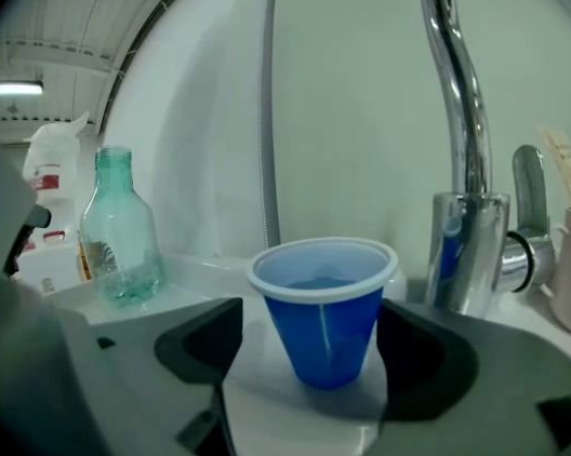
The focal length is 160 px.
Estimate, in the real 3D scene, the distance from point (398, 225) to point (216, 235). The 3D distance between point (398, 225) and point (216, 235) comes to 28.3 centimeters.
Figure out whether point (382, 186) or point (242, 285) is nearer the camera. Of point (242, 285) and point (382, 186), nearest the camera position is point (242, 285).
what depth is point (213, 128) at Judging by eye, point (213, 128) is 21.4 centimeters from the camera.
What's the z-distance of point (194, 191) from the camera? The camera's distance to point (194, 191) comes out to 24.9 centimeters.
In this picture, how far from the camera is point (216, 235)? Point (216, 235) is at a depth of 23.1 centimeters.
From this vantage point, how far off is point (423, 196)? The range from the camera to point (423, 196) is 20.2 centimeters.
